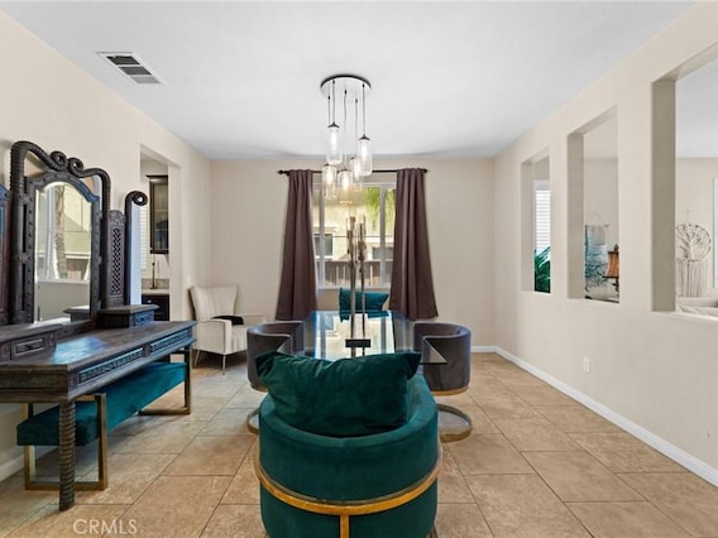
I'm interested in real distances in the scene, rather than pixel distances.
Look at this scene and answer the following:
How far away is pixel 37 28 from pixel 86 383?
217cm

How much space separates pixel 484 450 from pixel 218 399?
2321mm

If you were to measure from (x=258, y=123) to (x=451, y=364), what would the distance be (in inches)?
117

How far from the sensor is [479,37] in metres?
2.42

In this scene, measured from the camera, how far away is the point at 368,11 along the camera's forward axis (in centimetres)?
218

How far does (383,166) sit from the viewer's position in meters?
5.19

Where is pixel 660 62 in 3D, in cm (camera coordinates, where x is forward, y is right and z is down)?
(246, 193, -132)

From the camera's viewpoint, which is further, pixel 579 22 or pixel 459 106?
pixel 459 106

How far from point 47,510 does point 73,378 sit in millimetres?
702

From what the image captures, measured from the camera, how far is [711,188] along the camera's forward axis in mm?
5392

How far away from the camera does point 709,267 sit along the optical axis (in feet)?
17.4

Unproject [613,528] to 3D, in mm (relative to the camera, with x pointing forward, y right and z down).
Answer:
(1781, 1185, 1208)

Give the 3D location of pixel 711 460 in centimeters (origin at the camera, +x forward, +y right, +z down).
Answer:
(215, 197, 107)

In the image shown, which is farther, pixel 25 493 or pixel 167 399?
pixel 167 399

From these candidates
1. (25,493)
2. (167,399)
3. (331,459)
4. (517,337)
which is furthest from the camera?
(517,337)

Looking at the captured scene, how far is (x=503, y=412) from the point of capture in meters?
3.16

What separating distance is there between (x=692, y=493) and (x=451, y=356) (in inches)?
55.8

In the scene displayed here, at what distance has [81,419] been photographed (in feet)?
6.72

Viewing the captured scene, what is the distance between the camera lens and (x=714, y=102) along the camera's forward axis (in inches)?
138

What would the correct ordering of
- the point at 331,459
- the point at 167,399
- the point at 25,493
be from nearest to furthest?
the point at 331,459
the point at 25,493
the point at 167,399

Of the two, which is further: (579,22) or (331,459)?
(579,22)

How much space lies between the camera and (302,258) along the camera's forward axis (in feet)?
16.3

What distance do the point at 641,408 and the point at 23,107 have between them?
4447 millimetres
